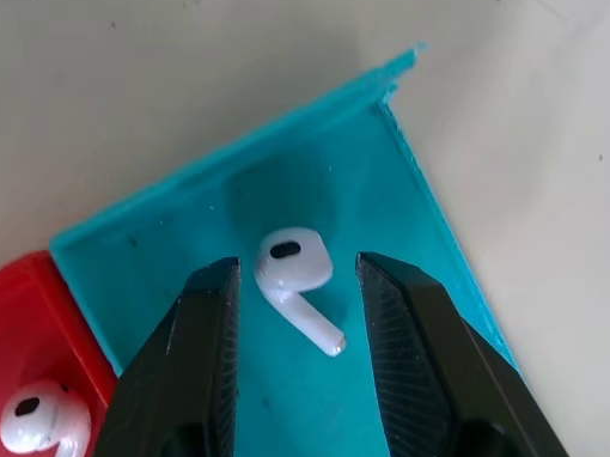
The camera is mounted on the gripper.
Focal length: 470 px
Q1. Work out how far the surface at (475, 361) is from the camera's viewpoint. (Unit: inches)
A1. 2.6

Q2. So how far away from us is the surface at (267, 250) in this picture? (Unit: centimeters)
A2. 10.5

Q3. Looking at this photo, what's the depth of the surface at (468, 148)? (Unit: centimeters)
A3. 12.6

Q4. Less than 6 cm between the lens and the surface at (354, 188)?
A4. No.

